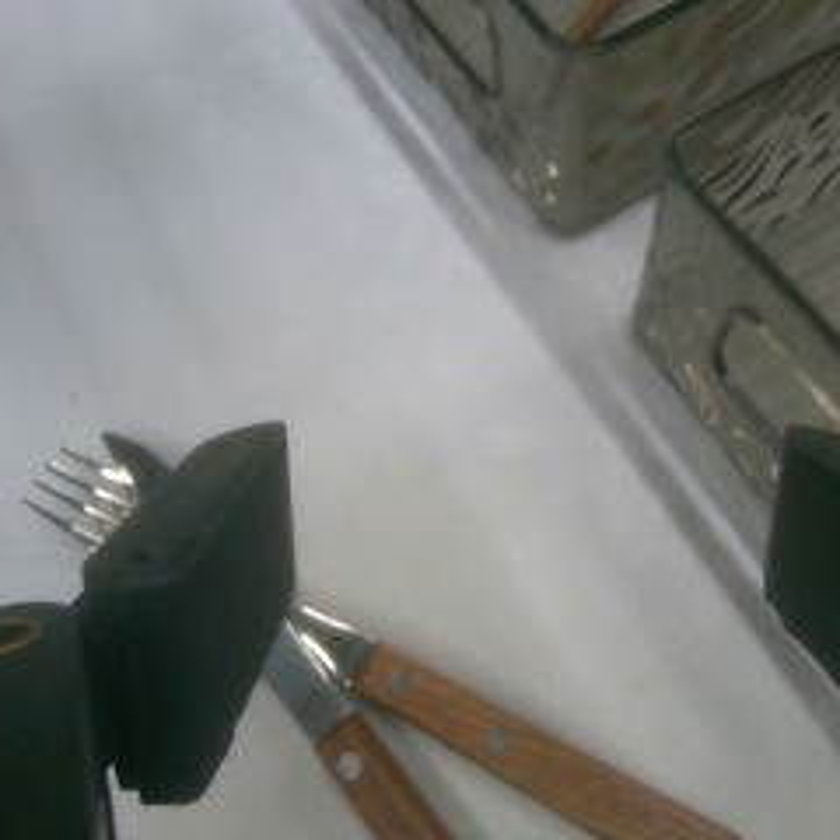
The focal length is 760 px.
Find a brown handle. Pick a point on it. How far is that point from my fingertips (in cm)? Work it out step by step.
Where the fingertips would meet: pixel (521, 464), depth ≈ 11.2 cm
Brown handle: pixel (600, 796), depth ≈ 17.6 cm
Forward = object depth - fingertip depth = 17.6 - 11.2 = 6.4 cm
Right of the fingertips ≈ 2.4 cm
Down from the fingertips ≈ 8.1 cm
Straight-line distance = sqrt(forward^2 + right^2 + down^2) = sqrt(6.4^2 + 2.4^2 + 8.1^2) = 10.6 cm
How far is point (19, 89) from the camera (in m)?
0.28
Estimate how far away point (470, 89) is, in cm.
23.5
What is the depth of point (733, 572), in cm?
20.3
